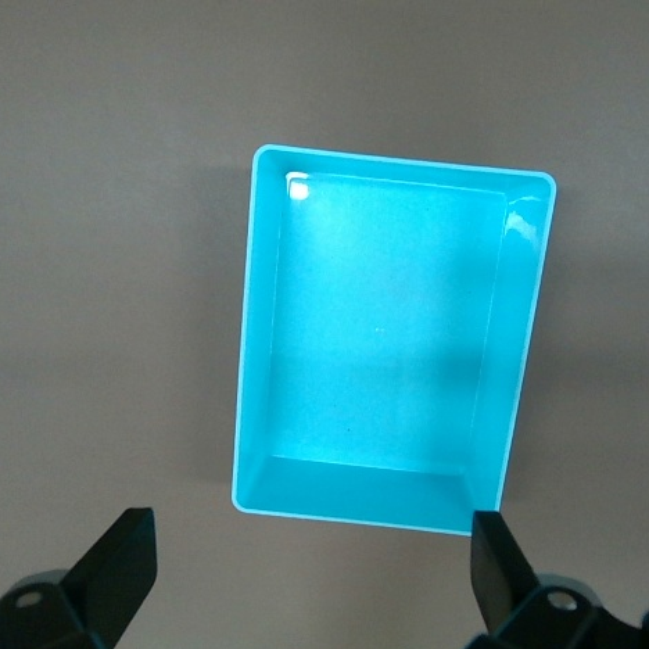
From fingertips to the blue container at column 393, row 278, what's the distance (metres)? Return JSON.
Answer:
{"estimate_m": 0.400}
